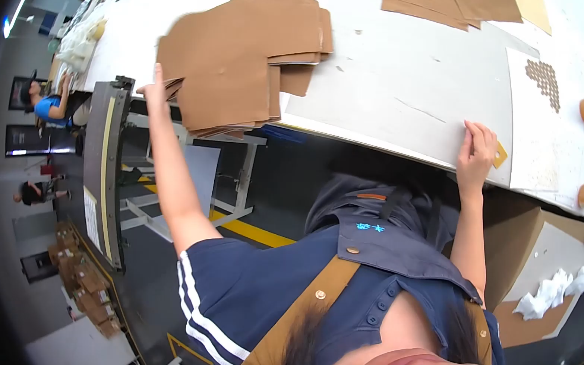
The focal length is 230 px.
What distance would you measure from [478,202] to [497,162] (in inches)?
3.90

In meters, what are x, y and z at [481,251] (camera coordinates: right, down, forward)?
(0.364, 0.148, 0.323)

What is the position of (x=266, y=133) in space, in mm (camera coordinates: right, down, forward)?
(-135, -251, 1175)

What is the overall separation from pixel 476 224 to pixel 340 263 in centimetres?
30.1

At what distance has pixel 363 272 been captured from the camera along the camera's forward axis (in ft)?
0.781

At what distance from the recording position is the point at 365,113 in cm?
40.2

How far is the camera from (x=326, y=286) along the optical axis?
0.718 feet

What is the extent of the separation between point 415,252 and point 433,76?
0.335m

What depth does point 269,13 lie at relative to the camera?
1.290 ft

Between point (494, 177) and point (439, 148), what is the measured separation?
14.1 cm

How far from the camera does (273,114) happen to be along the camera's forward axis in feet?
1.442

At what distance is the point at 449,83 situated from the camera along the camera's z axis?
0.340m

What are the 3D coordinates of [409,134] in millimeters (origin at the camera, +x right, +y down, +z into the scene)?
(219, -89, 381)

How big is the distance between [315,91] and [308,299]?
14.65 inches

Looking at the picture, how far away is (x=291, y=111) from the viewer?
0.451 m

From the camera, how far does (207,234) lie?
1.096 ft

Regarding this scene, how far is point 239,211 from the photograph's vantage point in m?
1.174
